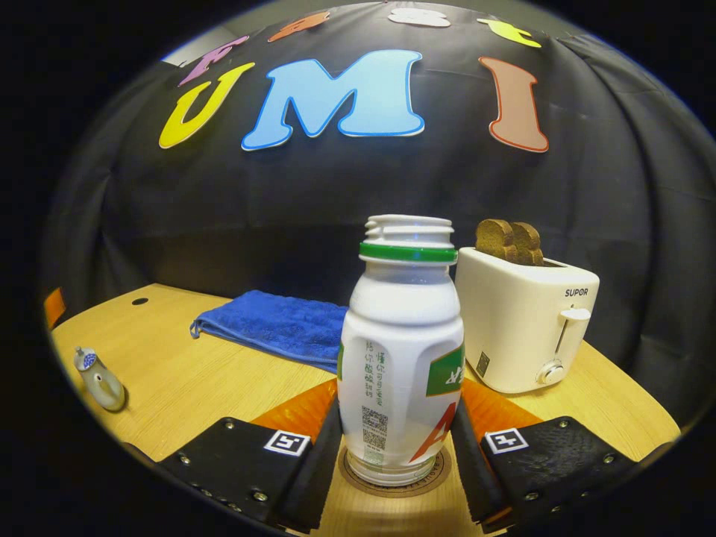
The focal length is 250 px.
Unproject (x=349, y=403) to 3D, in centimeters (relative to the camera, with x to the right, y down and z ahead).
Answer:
(-0.6, 6.5, 8.6)

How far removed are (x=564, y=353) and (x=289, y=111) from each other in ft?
1.93

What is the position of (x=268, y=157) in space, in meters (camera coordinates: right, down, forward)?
(-0.175, -0.230, 0.374)

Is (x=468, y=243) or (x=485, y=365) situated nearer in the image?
(x=485, y=365)

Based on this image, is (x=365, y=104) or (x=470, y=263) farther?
(x=365, y=104)

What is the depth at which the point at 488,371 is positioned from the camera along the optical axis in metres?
0.20

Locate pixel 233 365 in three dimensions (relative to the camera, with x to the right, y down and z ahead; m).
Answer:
(-0.176, 0.144, 0.266)

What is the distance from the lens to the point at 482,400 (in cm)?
8.5

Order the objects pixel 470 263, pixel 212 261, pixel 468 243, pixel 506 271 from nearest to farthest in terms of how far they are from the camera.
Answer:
pixel 506 271, pixel 470 263, pixel 468 243, pixel 212 261

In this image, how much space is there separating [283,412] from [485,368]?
0.22 metres

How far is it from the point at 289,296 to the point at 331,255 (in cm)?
13.5

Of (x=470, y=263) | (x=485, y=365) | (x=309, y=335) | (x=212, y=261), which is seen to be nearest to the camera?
(x=485, y=365)

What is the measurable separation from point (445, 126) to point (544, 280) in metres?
0.34

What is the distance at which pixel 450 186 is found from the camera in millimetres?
351

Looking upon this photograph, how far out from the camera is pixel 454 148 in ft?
1.08

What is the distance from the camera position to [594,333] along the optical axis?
29.6 cm

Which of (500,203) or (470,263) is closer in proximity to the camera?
(470,263)

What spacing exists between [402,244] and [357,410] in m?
0.08

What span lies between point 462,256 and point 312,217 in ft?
0.83

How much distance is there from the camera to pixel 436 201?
1.180ft

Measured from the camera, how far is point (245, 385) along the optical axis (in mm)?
228

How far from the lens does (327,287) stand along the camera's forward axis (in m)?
0.43

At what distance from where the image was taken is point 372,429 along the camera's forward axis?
0.08 meters
